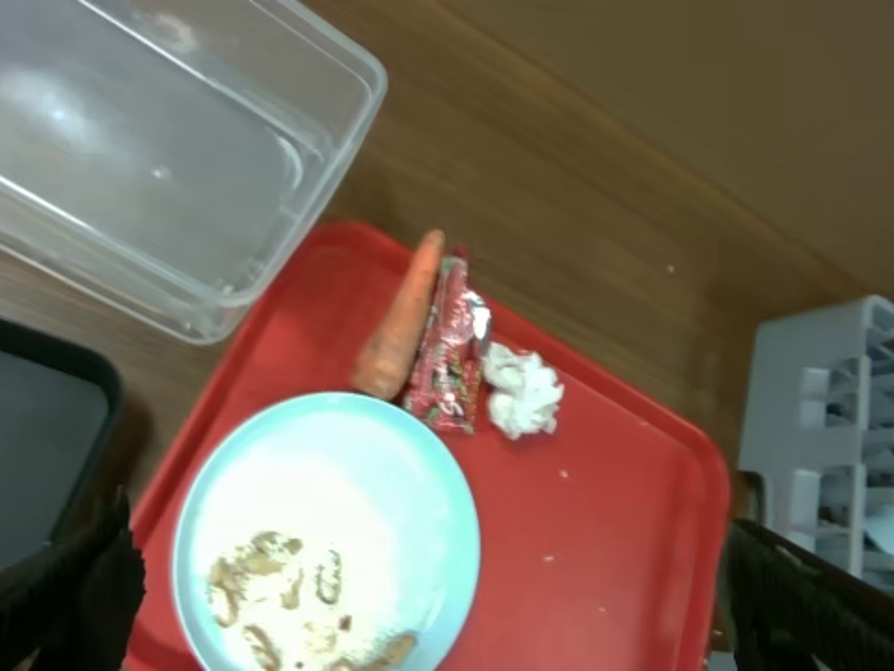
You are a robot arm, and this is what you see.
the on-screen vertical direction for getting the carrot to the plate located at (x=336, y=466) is down
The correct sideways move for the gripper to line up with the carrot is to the left.
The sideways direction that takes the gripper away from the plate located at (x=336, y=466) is right.
